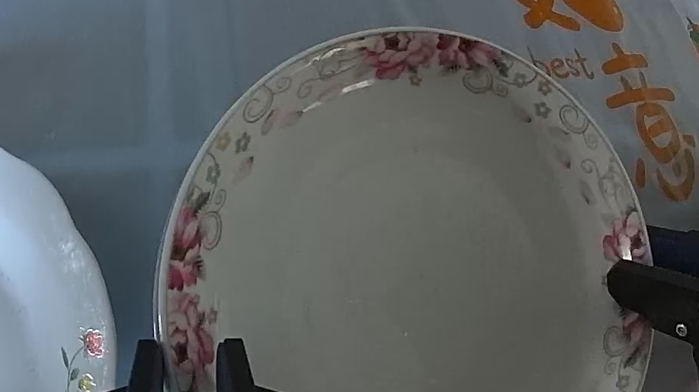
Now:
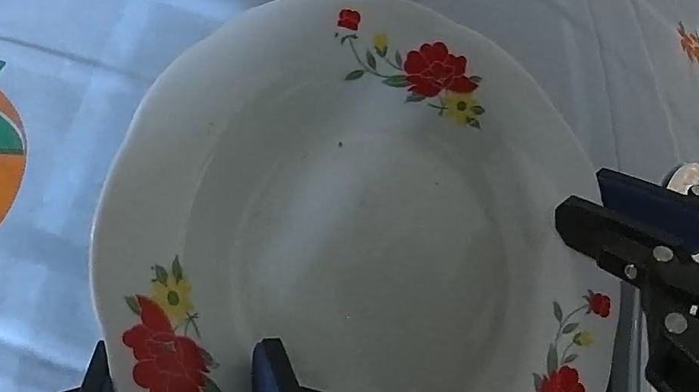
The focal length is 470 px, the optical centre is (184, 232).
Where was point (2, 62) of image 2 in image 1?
out of view
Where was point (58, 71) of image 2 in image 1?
out of view
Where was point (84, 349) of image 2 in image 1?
out of view
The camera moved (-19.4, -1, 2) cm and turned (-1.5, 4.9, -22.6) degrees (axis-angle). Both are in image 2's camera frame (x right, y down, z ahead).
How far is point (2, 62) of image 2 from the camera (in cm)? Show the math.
Same point in image 1: out of view, so can't triangulate
Depth by eye ≈ 15.4 cm
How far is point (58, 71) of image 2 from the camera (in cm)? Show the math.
Same point in image 1: out of view, so can't triangulate
Depth by eye ≈ 15.4 cm
